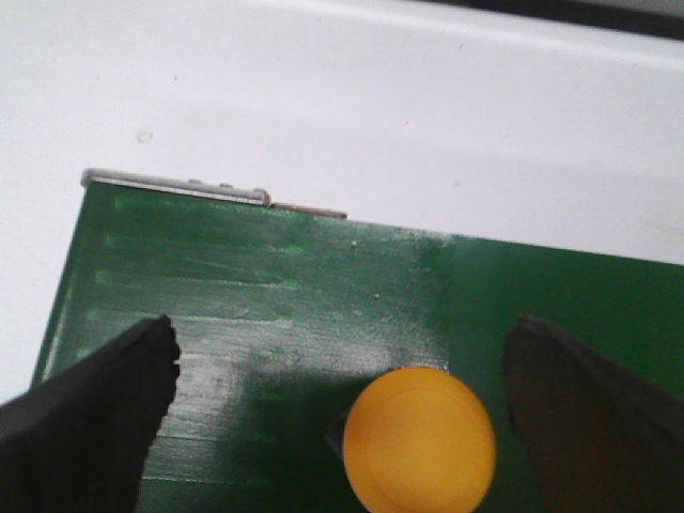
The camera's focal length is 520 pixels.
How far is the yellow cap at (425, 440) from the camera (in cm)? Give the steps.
Actual span ≈ 3.8 cm
Opposite edges: (344, 440), (494, 440)
Apparent span = 494 - 344 = 150 px
Depth = focal length * actual span / apparent span = 520 * 3.8 / 150 = 13.2 cm
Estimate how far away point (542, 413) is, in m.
0.10
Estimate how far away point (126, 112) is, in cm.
30.2
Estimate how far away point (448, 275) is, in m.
0.21
